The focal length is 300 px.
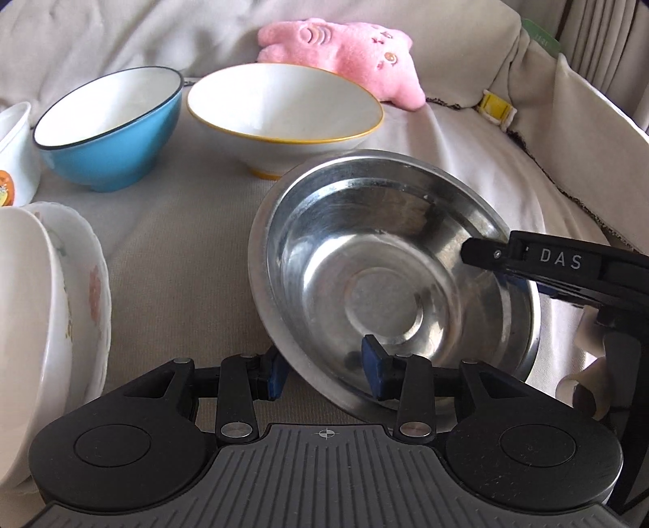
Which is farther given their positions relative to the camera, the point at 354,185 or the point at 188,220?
the point at 188,220

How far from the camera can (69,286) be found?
0.488 ft

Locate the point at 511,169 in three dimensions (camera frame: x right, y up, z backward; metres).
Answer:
(0.268, 0.142, -0.361)

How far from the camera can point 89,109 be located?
0.192 metres

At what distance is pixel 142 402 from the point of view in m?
0.063

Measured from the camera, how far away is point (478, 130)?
0.420 metres

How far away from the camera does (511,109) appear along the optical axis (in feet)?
1.521

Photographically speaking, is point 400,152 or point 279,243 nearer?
point 279,243

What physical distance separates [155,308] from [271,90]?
0.215 metres

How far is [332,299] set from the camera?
168 mm

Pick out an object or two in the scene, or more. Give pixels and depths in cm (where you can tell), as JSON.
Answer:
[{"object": "pink plush toy", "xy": [345, 56], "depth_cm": 32.8}, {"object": "orange sticker", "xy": [5, 188]}, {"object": "blue bowl", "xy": [105, 133], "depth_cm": 14.3}, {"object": "white bowl", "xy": [20, 324]}, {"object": "flowered dish", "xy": [88, 284], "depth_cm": 13.8}, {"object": "steel bowl", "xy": [390, 292], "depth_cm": 17.8}]

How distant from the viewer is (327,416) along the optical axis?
14.4 cm

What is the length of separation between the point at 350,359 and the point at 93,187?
23.5 centimetres

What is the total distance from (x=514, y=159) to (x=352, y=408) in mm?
463

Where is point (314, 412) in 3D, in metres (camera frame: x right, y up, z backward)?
(-0.006, -0.075, -0.145)

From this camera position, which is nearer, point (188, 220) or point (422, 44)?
point (188, 220)

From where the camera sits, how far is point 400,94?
0.368 metres

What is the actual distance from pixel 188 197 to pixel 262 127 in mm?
98
